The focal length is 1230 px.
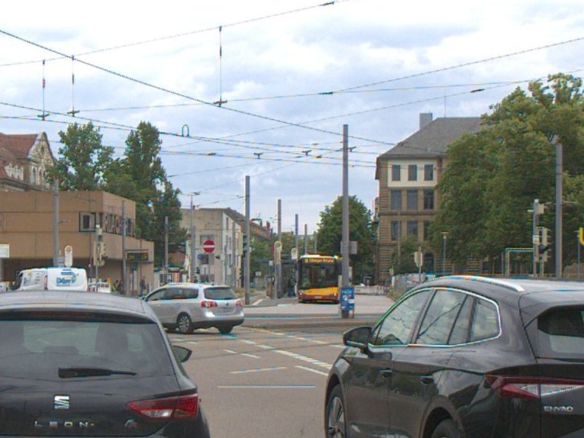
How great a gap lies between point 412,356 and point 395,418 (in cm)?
54

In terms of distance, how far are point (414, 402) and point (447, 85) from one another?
767 inches

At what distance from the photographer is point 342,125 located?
52604 millimetres

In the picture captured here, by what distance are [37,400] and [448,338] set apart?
3.41 metres

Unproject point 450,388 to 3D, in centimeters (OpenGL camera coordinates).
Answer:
(99, -102, -791)

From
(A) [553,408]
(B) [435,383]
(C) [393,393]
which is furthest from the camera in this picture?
(C) [393,393]

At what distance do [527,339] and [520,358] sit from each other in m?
0.15

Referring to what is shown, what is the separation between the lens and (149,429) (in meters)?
6.21

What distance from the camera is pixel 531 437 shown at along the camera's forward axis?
22.5 feet

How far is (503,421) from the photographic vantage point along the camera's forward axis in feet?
22.2

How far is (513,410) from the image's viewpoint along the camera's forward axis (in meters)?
6.99

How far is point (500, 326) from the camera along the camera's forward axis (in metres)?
7.61

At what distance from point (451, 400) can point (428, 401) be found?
0.35 meters

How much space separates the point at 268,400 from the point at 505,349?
916 centimetres

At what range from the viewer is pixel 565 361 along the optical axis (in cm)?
676

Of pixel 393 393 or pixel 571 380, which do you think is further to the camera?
pixel 393 393

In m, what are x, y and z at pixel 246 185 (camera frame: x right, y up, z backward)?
(-2.65, 1.89, -72.02)

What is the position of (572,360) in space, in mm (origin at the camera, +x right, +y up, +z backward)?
(1503, -731, -6817)

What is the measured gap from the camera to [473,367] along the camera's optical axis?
7.58 metres

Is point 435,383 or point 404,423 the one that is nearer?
point 435,383

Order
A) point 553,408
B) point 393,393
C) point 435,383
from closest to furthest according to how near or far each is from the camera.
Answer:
point 553,408, point 435,383, point 393,393

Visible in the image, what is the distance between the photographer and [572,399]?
668 centimetres

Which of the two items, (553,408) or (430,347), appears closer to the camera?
(553,408)
